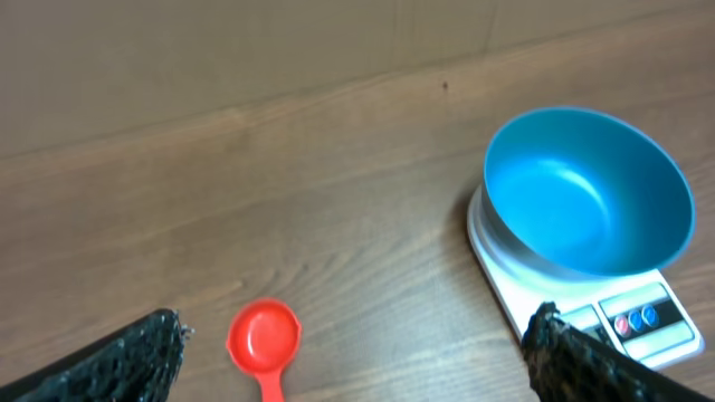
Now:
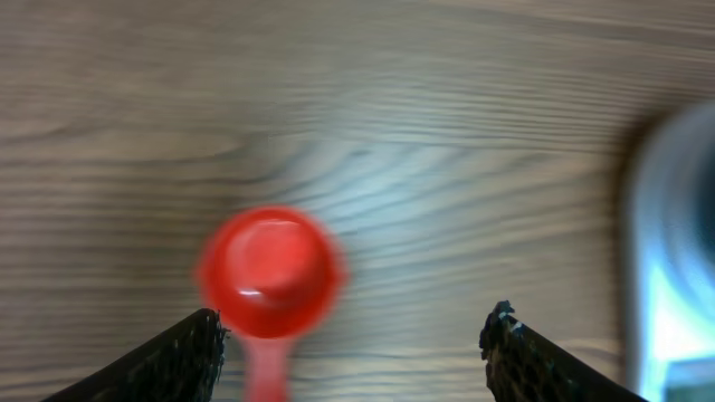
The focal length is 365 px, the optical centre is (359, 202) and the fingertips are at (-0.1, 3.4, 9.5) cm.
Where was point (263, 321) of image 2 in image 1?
[263, 365]
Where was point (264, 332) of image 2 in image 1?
[263, 370]
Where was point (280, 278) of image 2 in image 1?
[270, 340]
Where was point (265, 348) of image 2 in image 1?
[266, 379]
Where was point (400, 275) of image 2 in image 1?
[346, 326]
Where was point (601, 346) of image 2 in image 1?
[501, 336]
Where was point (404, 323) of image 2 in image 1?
[357, 354]
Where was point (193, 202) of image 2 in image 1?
[225, 319]
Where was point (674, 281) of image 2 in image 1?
[504, 273]
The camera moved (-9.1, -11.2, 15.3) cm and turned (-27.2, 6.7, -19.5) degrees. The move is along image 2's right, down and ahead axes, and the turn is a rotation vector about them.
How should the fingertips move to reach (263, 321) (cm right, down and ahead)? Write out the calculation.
Match in image 1: (263, 365)
Lens distortion: small
Corrected for the turn = (263, 365) rotated by (27.2, -6.7, 19.5) degrees = (205, 141)
Parallax in y = 141 - 321 = -180 px
Pixels from centre = 141 - 202 = -61 px
Depth = (focal length · move down - pixels from centre · move ahead) / parallax = (365 · (-11.2) - (-61) · 15.3) / (-180) = (-4088 - (-933.3)) / (-180) = -3154.7 / (-180) = 17.5 cm
Right of the camera = (x - centre x) · depth / focal length = (263 - 359) · 17.5 / 365 = -4.6 cm
Down from the camera = (y - centre y) · depth / focal length = (321 - 202) · 17.5 / 365 = 5.7 cm
Offset = (right, down, depth) - fingertips = (-4.6, 5.7, 17.5) - (-0.1, 3.4, 9.5) = (-4.5, 2.3, 8.0) cm
Between the fingers? no
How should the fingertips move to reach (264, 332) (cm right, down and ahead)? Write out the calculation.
Match in image 1: (263, 370)
Lens distortion: small
Corrected for the turn = (263, 370) rotated by (27.2, -6.7, 19.5) degrees = (204, 145)
Parallax in y = 145 - 332 = -187 px
Pixels from centre = 145 - 202 = -57 px
Depth = (focal length · move down - pixels from centre · move ahead) / parallax = (365 · (-11.2) - (-57) · 15.3) / (-187) = (-4088 - (-872.1)) / (-187) = -3215.9 / (-187) = 17.2 cm
Right of the camera = (x - centre x) · depth / focal length = (264 - 359) · 17.2 / 365 = -4.5 cm
Down from the camera = (y - centre y) · depth / focal length = (332 - 202) · 17.2 / 365 = 6.1 cm
Offset = (right, down, depth) - fingertips = (-4.5, 6.1, 17.2) - (-0.1, 3.4, 9.5) = (-4.4, 2.7, 7.7) cm
Between the fingers? no
